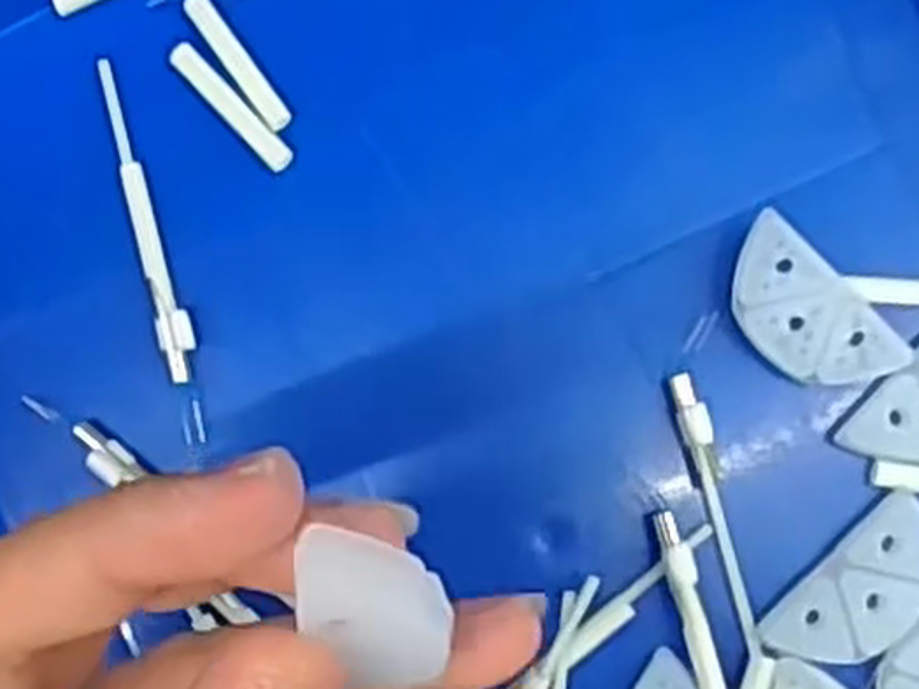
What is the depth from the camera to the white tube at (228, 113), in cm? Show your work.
Edges: (173, 48), (288, 168)
True size parallel to the image plane ≈ 3.5 cm
Size in pixels = √((288 - 173)² + (168 - 48)²) = 166 px
Focal length ≈ 1280 px
Depth = focal length × true size / size in pixels = 1280 × 3.5 / 166 = 27.0 cm
